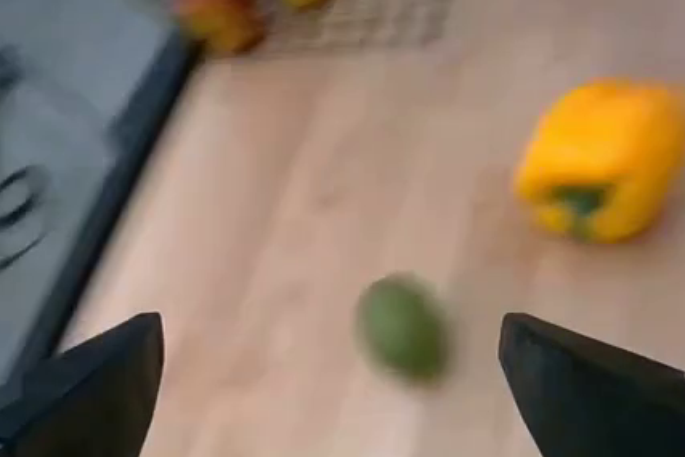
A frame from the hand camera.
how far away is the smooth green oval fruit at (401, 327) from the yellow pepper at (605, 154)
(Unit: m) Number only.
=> 0.130
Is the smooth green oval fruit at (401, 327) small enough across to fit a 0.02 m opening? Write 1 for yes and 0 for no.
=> 0
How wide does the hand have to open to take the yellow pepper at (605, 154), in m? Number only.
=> 0.069
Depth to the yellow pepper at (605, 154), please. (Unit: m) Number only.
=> 0.247
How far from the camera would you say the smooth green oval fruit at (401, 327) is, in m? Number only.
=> 0.280
